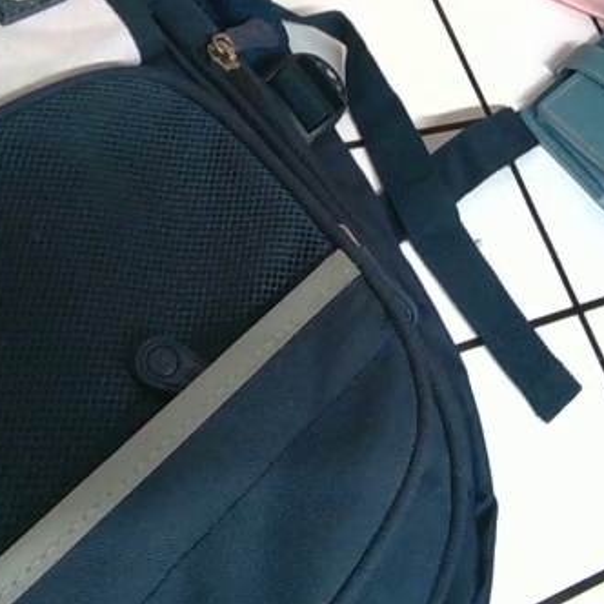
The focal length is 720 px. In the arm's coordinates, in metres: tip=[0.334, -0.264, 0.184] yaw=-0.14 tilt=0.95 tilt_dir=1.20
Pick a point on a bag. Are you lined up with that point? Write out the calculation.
Bag: pixel (46, 310)
Going straight down, the gripper lands at: (154, 505)
Offset right in the picture ~ -0.032 m
Offset up in the picture ~ 0.047 m
Picture right, in the arm's axes = (cos(yaw), sin(yaw)) = (cos(-0.14), sin(-0.14)) = (0.990, -0.140)
Picture up, in the arm's axes = (-sin(yaw), cos(yaw)) = (0.140, 0.990)
Move = offset right * picture right + offset up * picture up = -0.032 * (0.990, -0.140) + 0.047 * (0.140, 0.990) = (-0.025, 0.051) m
Target = tip + move = (0.334, -0.264) + (-0.025, 0.051) = (0.309, -0.213) m
Distance to move = sqrt((-0.025)**2 + 0.051**2) = 0.057 m
Lined up (within 0.02 m)? 0.057 >= 0.02, so no
